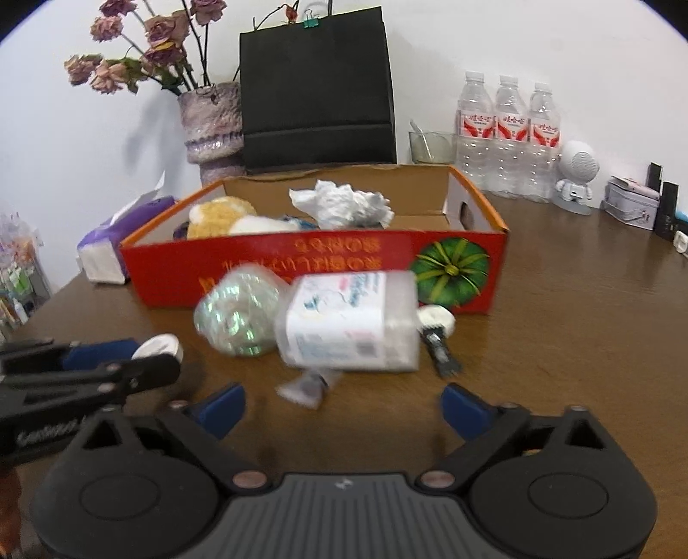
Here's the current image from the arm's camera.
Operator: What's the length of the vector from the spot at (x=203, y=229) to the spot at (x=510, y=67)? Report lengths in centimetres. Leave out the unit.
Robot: 56.9
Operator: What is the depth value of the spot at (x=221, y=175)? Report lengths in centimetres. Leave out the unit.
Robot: 53.7
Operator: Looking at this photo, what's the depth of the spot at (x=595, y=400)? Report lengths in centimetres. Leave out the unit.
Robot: 15.3
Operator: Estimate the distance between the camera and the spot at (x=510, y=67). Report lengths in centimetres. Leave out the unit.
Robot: 38.9
